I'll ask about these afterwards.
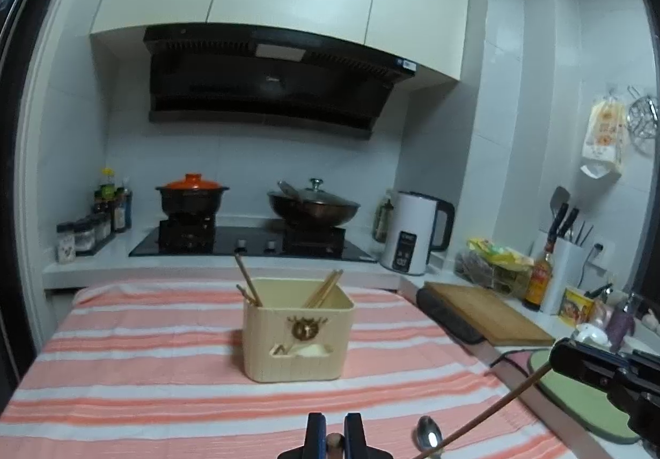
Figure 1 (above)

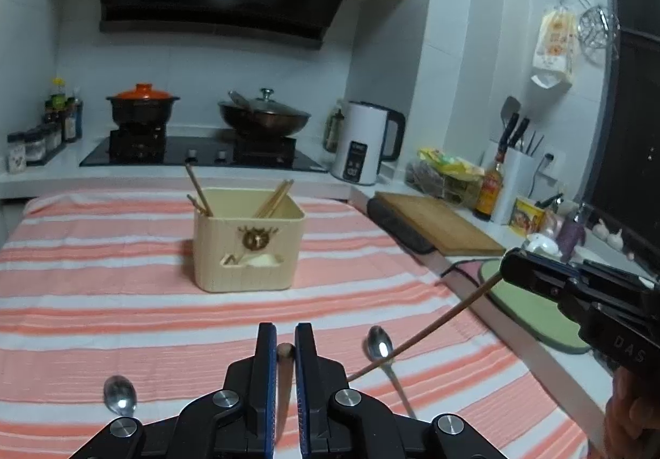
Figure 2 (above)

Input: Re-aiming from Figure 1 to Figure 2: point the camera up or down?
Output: Down.
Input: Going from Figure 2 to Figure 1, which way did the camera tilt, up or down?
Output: Up.
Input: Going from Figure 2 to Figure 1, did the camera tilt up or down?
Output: Up.
